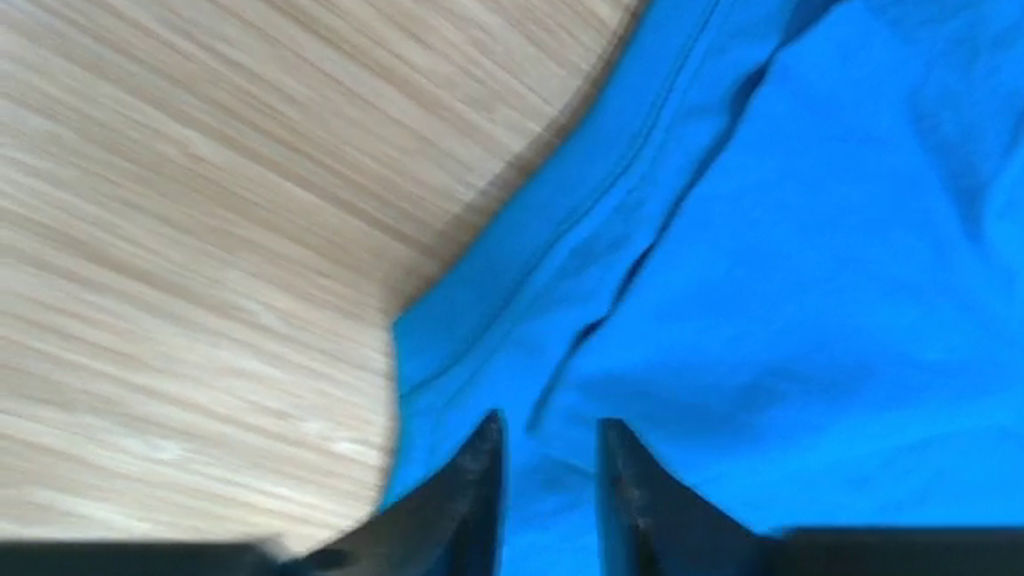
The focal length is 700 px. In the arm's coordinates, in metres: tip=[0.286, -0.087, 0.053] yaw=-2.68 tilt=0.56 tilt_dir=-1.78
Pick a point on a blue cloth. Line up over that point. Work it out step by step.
Blue cloth: at (827, 246)
Spot straight below the gripper: (503, 360)
Offset right in the image ≈ 0.097 m
Offset up in the image ≈ 0.021 m
Image right, in the arm's axes = (cos(yaw), sin(yaw)) = (cos(-2.68), sin(-2.68)) = (-0.895, -0.445)
Image up, in the arm's axes = (-sin(yaw), cos(yaw)) = (0.445, -0.895)
Move = offset right × image right + offset up × image up = 0.097 × (-0.895, -0.445) + 0.021 × (0.445, -0.895) = (-0.077, -0.062) m
New position = tip + move = (0.286, -0.087) + (-0.077, -0.062) = (0.209, -0.149) m
Length of the move = √((-0.077)² + (-0.062)²) = 0.099 m
Lined up already (within 0.02 m)? 0.099 ≥ 0.02, so no
